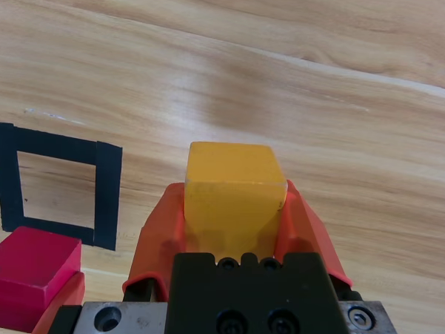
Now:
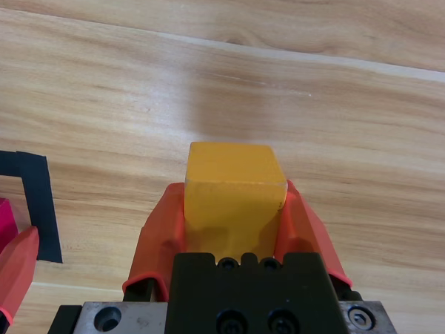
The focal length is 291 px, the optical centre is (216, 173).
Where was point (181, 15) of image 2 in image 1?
[266, 33]
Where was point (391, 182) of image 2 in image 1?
[431, 194]
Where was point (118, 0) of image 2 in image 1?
[214, 16]
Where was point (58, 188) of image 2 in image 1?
[126, 178]
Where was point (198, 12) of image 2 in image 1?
[281, 32]
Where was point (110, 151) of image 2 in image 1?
[182, 147]
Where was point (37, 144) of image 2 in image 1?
[117, 136]
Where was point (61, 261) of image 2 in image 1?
[114, 249]
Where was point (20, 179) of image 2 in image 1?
[94, 167]
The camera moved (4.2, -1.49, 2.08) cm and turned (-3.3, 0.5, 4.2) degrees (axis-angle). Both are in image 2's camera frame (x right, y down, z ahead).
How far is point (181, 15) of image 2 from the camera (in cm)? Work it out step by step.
In image 1: (266, 33)
Lens distortion: small
With the camera's turn undone = (266, 33) rotated by (3.3, -0.5, -4.2) degrees = (254, 9)
Shift in x = 254 − 181 = 73 px
Pixels from centre = 254 − 216 = 38 px
Depth = (focal length × move right − pixels from centre × move ahead) ÷ shift = (291 × 4.2 − 38 × 2.08) ÷ 73 = (1222.2 − 79.04) ÷ 73 = 1143.16 ÷ 73 = 15.7 cm
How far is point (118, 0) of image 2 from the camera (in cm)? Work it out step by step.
In image 1: (214, 16)
Lens distortion: small
With the camera's turn undone = (214, 16) rotated by (3.3, -0.5, -4.2) degrees = (199, -6)
Shift in x = 199 − 118 = 81 px
Pixels from centre = 199 − 216 = -17 px
Depth = (focal length × move right − pixels from centre × move ahead) ÷ shift = (291 × 4.2 − (-17) × 2.08) ÷ 81 = (1222.2 − (-35.36)) ÷ 81 = 1257.56 ÷ 81 = 15.5 cm
